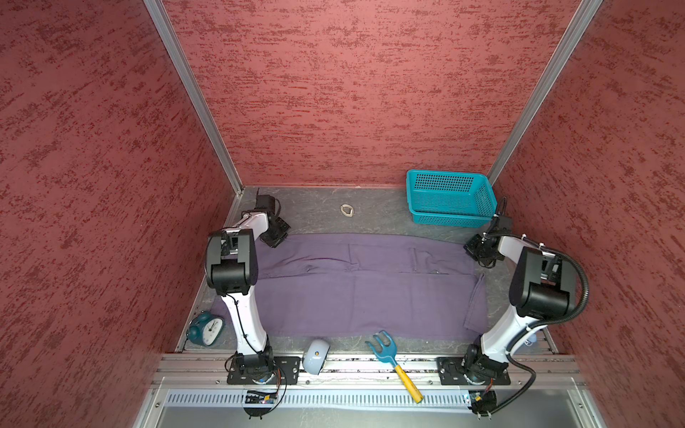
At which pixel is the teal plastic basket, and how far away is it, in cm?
(436, 197), 120.5 cm
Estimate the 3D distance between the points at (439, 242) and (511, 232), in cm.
29.5
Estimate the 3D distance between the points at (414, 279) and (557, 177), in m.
0.582
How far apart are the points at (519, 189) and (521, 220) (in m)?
0.123
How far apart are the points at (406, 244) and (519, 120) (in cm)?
64.0
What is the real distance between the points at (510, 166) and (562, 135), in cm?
28.3
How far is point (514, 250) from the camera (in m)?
0.641
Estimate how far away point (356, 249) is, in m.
1.023
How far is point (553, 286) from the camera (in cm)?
51.4
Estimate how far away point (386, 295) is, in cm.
90.2
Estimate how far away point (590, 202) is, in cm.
73.1
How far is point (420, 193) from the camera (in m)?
1.223
